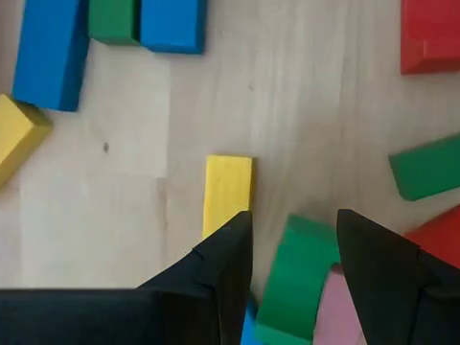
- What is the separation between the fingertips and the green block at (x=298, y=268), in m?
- 0.056 m, roughly.
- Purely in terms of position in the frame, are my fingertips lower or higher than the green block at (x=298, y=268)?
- The fingertips are higher in the frame.
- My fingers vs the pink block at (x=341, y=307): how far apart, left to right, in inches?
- It comes to 1.3 in right.
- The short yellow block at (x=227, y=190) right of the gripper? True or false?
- false
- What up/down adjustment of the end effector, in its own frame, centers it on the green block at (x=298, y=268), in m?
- Move 0.043 m down.
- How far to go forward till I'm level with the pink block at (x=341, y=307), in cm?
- About 4.4 cm along the axis.
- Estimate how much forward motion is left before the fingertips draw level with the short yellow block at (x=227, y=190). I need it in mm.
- Still 52 mm.
